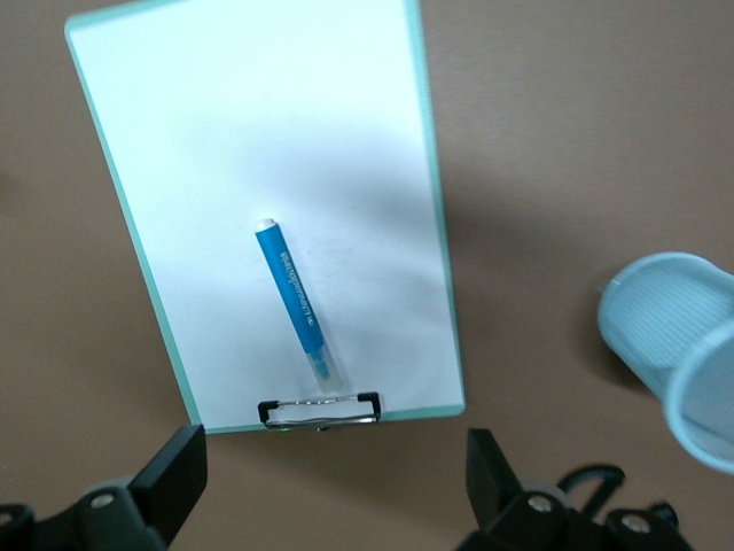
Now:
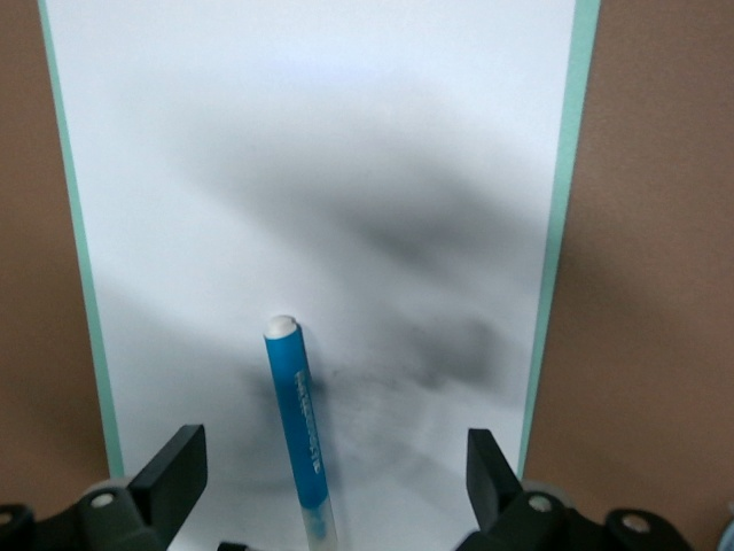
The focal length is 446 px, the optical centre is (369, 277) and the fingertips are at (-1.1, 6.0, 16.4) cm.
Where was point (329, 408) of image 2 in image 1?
[311, 279]
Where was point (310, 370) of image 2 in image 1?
[291, 253]
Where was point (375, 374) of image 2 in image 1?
[335, 247]
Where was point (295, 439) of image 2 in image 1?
[291, 304]
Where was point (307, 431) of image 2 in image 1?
[298, 295]
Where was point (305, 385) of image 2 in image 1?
[290, 262]
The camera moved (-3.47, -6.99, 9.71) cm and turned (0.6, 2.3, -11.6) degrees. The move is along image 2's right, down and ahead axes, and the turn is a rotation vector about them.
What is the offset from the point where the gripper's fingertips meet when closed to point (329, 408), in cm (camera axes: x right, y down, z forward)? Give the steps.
Match in image 1: (311, 279)
Lens distortion: small
Without the rotation = (311, 279) rotated by (-0.6, -2.3, 11.6) degrees = (293, 270)
Shift in y = 270 − 408 = -138 px
Pixels from centre = 270 − 277 = -7 px
Depth = (focal length × move down − pixels from centre × move ahead) ÷ shift = (446 × (-6.99) − (-7) × 9.71) ÷ (-138) = (-3117.54 − (-67.97)) ÷ (-138) = -3049.57 ÷ (-138) = 22.1 cm
Right of the camera = (x − centre x) × depth ÷ focal length = (329 − 369) × 22.1 ÷ 446 = -2.0 cm
Down from the camera = (y − centre y) × depth ÷ focal length = (408 − 277) × 22.1 ÷ 446 = 6.5 cm
From the fingertips = (right, down, depth) − fingertips = (-2.0, 6.5, 22.1) − (-1.1, 6.0, 16.4) = (-0.9, 0.5, 5.7) cm
Is that point where the fingertips would close? no
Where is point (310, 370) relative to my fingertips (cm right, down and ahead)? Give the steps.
Match in image 1: (291, 253)
Lens distortion: small
Without the rotation = (291, 253) rotated by (-0.6, -2.3, 11.6) degrees = (279, 240)
Shift in y = 240 − 370 = -130 px
Pixels from centre = 240 − 277 = -37 px
Depth = (focal length × move down − pixels from centre × move ahead) ÷ shift = (446 × (-6.99) − (-37) × 9.71) ÷ (-130) = (-3117.54 − (-359.27)) ÷ (-130) = -2758.27 ÷ (-130) = 21.2 cm
Right of the camera = (x − centre x) × depth ÷ focal length = (310 − 369) × 21.2 ÷ 446 = -2.8 cm
Down from the camera = (y − centre y) × depth ÷ focal length = (370 − 277) × 21.2 ÷ 446 = 4.4 cm
From the fingertips = (right, down, depth) − fingertips = (-2.8, 4.4, 21.2) − (-1.1, 6.0, 16.4) = (-1.7, -1.6, 4.8) cm
Is that point where the fingertips would close? no
